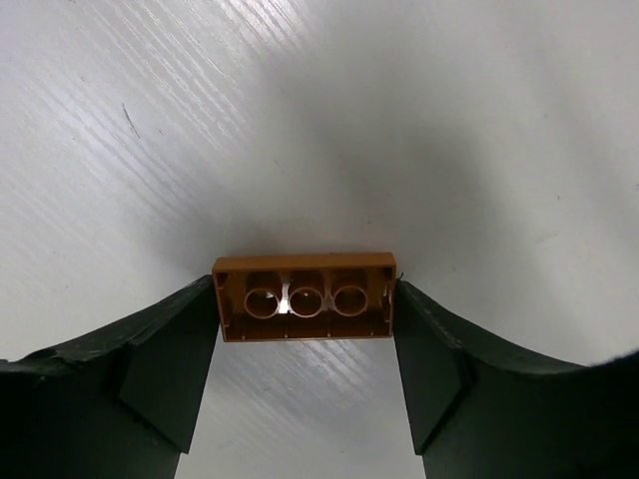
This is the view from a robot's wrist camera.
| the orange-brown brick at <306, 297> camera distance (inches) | 5.8 |
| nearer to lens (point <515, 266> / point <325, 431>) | point <515, 266> |
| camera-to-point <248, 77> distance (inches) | 4.9 |
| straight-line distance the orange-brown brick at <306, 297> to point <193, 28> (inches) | 3.8 |
